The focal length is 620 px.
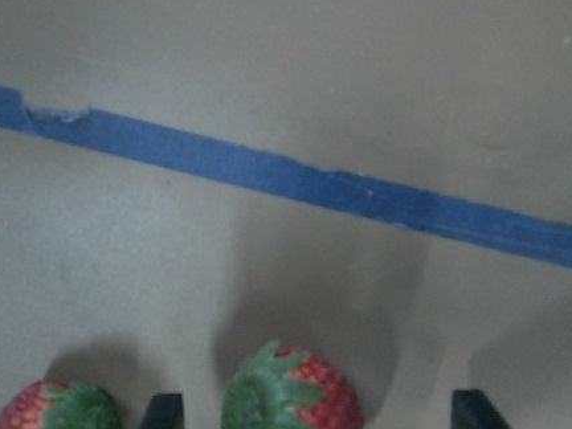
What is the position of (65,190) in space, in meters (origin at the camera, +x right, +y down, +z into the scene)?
(-0.053, -0.006, 0.147)

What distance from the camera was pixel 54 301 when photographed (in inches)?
6.24

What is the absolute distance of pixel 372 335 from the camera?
15.4 cm

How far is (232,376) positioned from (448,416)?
0.056 m

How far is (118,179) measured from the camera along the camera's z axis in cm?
14.5

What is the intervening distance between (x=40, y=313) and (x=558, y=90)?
13.5 cm

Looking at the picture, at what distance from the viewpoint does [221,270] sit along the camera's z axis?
0.497 feet

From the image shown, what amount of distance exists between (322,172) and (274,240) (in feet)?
0.067

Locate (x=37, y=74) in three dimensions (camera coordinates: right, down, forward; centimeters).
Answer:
(-5.7, -3.2, 13.8)

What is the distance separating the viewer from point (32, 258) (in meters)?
0.155

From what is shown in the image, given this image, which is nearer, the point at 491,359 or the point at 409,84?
the point at 409,84

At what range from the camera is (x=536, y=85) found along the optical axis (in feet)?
0.427

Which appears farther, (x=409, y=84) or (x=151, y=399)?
(x=151, y=399)

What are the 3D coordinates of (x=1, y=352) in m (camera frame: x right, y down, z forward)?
(-0.077, 0.038, 0.166)

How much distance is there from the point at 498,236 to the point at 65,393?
0.110m

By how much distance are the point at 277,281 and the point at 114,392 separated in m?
0.057

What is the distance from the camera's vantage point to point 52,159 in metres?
0.145

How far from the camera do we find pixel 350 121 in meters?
0.136

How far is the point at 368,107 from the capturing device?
13.5cm

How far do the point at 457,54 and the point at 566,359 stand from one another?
0.079 m
